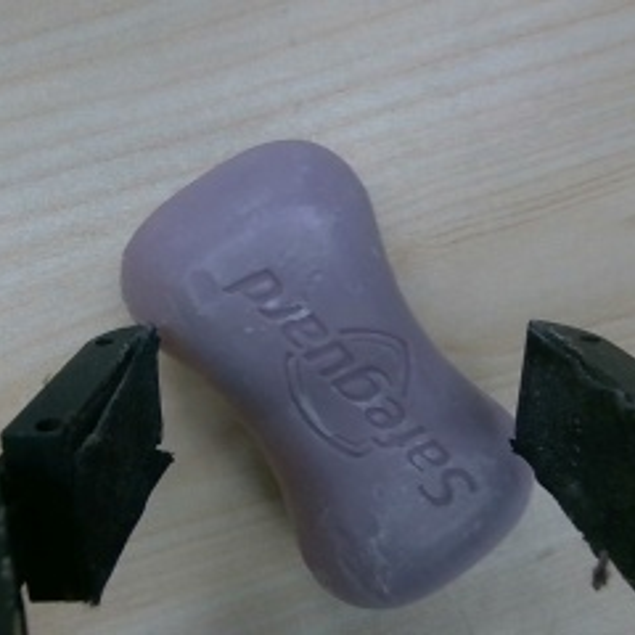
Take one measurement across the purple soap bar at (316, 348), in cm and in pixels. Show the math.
Real size ≈ 8.6 cm
Edge pixels: (199, 181), (468, 564)
Size in the image = √((468 − 199)² + (564 − 181)²) = 468 px
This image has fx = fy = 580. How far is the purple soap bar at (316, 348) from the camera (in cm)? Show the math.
Distance = focal length × real size ÷ size in the image = 580 × 8.6 ÷ 468 = 10.7 cm
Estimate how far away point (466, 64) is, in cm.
13.7
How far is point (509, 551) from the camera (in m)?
0.141
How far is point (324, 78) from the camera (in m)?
0.132
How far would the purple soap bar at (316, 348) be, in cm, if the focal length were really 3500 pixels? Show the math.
Distance = focal length × real size ÷ size in the image = 3500 × 8.6 ÷ 468 = 64.3 cm
